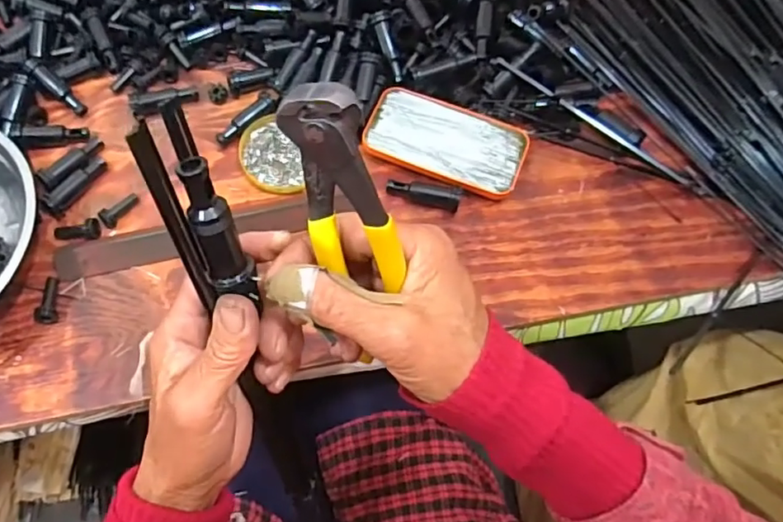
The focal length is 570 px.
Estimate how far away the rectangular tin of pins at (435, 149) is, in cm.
53.4
